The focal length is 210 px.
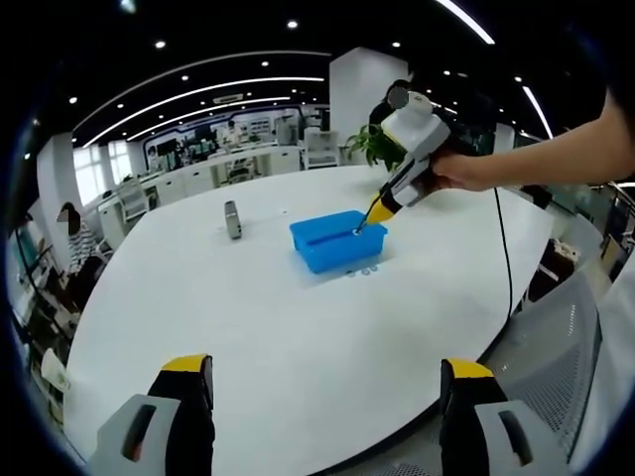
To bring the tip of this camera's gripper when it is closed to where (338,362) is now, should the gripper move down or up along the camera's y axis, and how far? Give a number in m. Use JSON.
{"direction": "down", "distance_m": 0.069}

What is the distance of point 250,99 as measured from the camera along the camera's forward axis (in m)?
4.07

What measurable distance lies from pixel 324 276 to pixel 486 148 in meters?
1.80

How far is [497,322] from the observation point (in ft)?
0.82

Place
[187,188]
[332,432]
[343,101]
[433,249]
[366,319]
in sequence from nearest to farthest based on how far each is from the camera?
[332,432], [366,319], [433,249], [187,188], [343,101]

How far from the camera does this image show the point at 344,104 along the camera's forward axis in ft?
8.97

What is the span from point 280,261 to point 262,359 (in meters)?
0.21

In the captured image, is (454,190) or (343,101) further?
(343,101)

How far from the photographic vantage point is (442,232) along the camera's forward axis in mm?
496

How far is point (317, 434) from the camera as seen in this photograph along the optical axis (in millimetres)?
157

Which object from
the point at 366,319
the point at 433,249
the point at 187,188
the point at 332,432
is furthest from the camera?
the point at 187,188

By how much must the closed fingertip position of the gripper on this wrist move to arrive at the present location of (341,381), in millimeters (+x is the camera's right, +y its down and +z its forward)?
(12, 83, 95)

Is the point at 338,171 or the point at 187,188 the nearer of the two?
the point at 338,171

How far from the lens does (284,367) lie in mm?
225

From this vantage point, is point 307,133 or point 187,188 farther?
point 307,133

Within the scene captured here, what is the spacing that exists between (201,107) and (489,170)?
6.21 metres

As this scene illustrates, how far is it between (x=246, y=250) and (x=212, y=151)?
17.016ft

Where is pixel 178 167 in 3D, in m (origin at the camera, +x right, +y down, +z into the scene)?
(-3.763, -2.266, 3.874)

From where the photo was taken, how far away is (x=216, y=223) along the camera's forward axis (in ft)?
1.86

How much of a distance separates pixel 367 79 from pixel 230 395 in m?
3.45

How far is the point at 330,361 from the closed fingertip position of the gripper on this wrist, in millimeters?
135

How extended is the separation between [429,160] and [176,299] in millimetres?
461

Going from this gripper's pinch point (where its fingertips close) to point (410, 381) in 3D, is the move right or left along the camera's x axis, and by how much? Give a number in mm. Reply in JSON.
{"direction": "right", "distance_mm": 92}

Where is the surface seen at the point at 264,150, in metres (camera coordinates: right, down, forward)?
(-0.884, -1.479, 2.516)

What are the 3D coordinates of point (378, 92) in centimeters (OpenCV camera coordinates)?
(69.3, -229.7, 218.8)

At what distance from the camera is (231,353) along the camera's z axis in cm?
23.6

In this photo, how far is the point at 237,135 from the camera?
4213 millimetres
